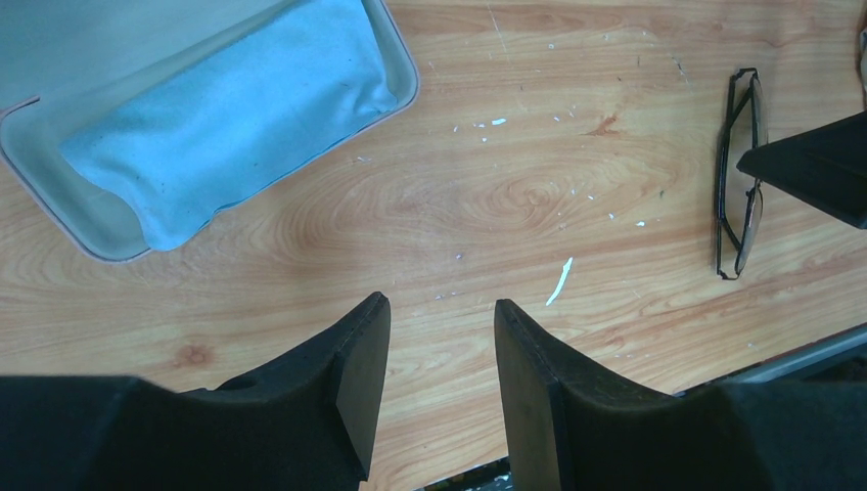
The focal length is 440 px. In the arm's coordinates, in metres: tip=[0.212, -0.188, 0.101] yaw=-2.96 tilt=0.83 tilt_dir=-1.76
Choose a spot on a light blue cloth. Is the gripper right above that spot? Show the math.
Light blue cloth: at (247, 115)
Going straight down, the gripper lands at: (378, 265)
Gap right in the picture ≈ -0.061 m
Gap up in the picture ≈ 0.070 m
Picture right, in the arm's axes = (cos(yaw), sin(yaw)) = (cos(-2.96), sin(-2.96)) = (-0.984, -0.181)
Picture up, in the arm's axes = (-sin(yaw), cos(yaw)) = (0.181, -0.984)
Move = gap right × picture right + gap up × picture up = -0.061 × (-0.984, -0.181) + 0.070 × (0.181, -0.984) = (0.073, -0.058) m
Goal = tip + move = (0.212, -0.188) + (0.073, -0.058) = (0.285, -0.246) m
Length of the move = √(0.073² + (-0.058)²) = 0.093 m
Lined up (within 0.02 m)? 0.093 ≥ 0.02, so no
